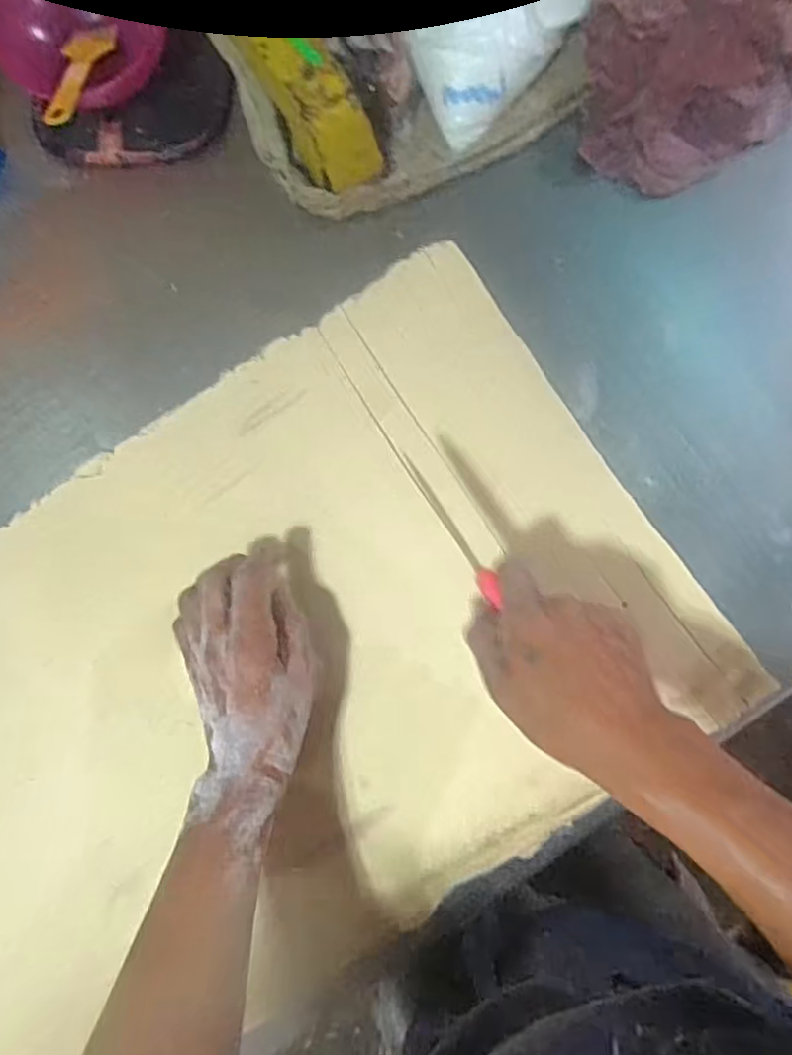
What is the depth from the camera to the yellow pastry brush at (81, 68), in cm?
49.2
